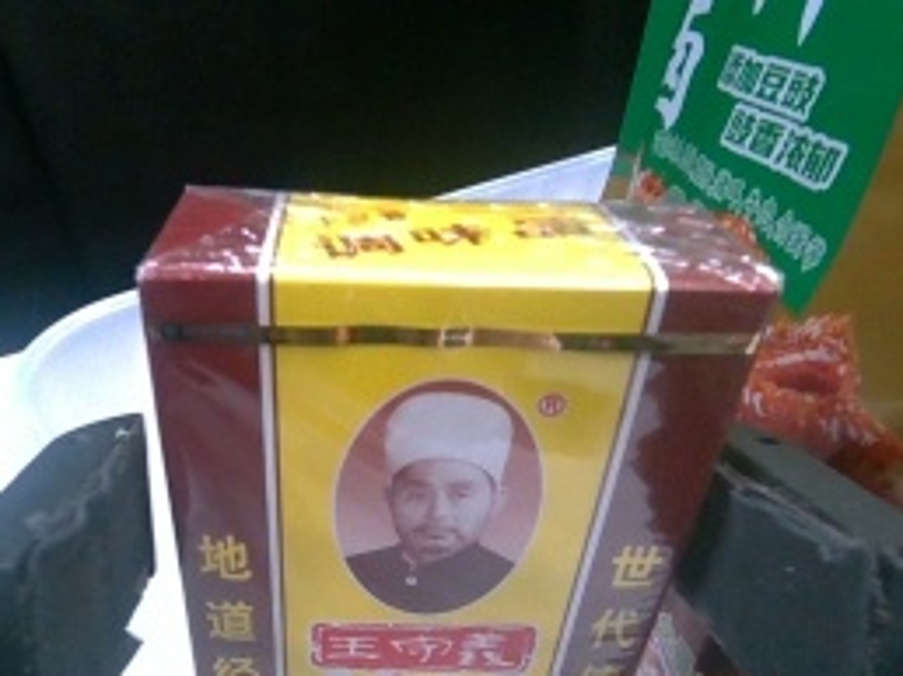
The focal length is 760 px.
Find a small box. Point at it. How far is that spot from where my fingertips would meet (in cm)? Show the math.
Where the fingertips would meet: at (405, 464), depth ≈ 11.2 cm
Small box: at (453, 369), depth ≈ 6.4 cm
Ahead = object depth - fingertip depth = 6.4 - 11.2 = -4.8 cm
Right of the fingertips ≈ 0.0 cm
Down from the fingertips ≈ -1.1 cm
Straight-line distance = sqrt(ahead^2 + right^2 + down^2) = sqrt((-4.8)^2 + 0.0^2 + (-1.1)^2) = 4.9 cm
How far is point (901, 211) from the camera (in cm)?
9.2
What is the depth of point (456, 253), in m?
0.06
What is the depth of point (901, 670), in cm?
6.5
